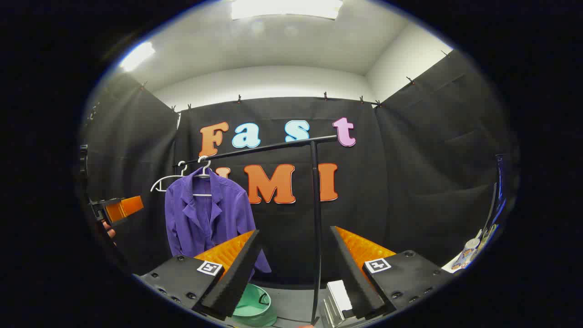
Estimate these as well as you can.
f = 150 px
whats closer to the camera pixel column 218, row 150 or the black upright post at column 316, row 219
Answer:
The black upright post at column 316, row 219
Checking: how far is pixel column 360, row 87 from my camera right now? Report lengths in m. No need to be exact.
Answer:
2.01 m
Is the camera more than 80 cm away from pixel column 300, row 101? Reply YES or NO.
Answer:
YES
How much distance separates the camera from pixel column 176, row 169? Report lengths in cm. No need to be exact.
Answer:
79 cm
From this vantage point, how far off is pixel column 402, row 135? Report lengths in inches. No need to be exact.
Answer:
34 in
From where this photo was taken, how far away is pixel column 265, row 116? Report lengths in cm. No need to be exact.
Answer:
118 cm
